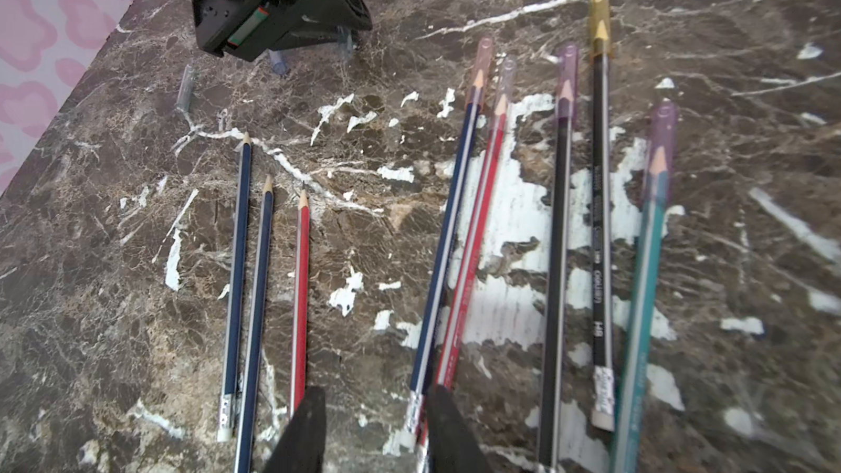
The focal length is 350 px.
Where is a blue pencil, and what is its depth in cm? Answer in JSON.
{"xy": [234, 322], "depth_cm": 19.6}
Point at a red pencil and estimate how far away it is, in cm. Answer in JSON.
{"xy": [304, 201], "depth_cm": 21.7}
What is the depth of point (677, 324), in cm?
13.3
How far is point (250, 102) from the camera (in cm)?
27.8
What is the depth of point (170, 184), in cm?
27.3
